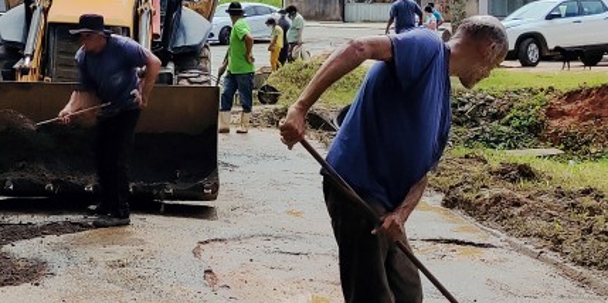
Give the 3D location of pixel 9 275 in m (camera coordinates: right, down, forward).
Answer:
(-1.80, 0.76, 8.38)

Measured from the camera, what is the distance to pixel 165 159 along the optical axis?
37.4 ft

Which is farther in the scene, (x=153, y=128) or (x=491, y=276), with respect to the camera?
(x=153, y=128)

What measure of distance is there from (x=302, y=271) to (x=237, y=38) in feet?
32.0

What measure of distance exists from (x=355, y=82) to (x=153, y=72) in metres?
12.5

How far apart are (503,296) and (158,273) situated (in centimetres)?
215

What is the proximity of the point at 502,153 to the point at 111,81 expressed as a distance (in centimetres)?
711

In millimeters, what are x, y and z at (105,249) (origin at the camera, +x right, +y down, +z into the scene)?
(-1351, 674, 9385)

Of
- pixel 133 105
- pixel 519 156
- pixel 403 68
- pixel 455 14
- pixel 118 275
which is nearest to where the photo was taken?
pixel 403 68

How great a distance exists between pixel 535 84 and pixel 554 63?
11.5 meters

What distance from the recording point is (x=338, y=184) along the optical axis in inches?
213

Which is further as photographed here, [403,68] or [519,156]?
[519,156]

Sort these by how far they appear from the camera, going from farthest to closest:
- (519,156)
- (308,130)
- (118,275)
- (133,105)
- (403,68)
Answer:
(308,130) > (519,156) > (133,105) > (118,275) > (403,68)

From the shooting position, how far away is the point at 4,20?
13857 mm

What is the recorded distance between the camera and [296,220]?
1128 centimetres

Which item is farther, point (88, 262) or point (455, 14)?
point (455, 14)

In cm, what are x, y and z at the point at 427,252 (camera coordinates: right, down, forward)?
(88, 73, 1010)

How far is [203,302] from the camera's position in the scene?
26.3ft

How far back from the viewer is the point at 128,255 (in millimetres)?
9239

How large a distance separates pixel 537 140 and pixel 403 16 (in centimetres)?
449

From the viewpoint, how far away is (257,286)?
28.3 ft

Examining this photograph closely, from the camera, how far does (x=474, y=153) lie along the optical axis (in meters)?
16.0

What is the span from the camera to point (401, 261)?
575cm
